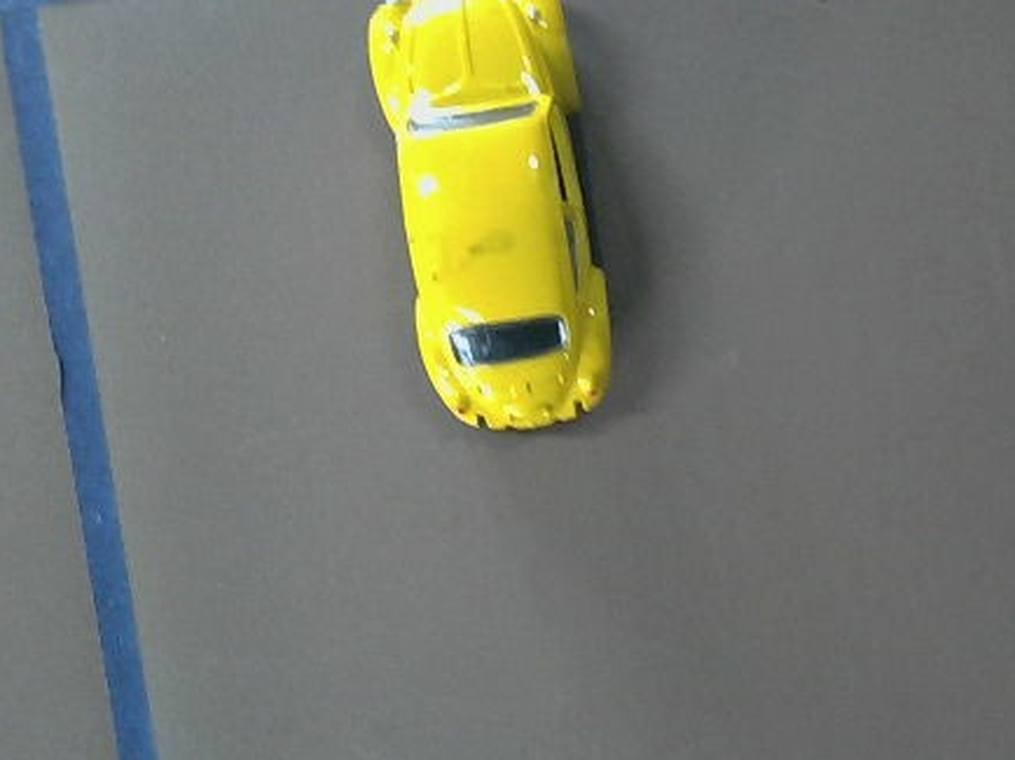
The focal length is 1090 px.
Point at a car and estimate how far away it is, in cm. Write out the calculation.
Location: (473, 66)
Edges: (404, 220), (582, 190)
Size in pixels = sqrt((582 - 404)^2 + (220 - 190)^2) = 181 px
Actual size ≈ 4.2 cm
Distance from the camera = focal length * actual size / size in pixels = 1090 * 4.2 / 181 = 25.3 cm
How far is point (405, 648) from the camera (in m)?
0.288
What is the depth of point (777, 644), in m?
0.288
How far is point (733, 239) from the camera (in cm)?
28.3
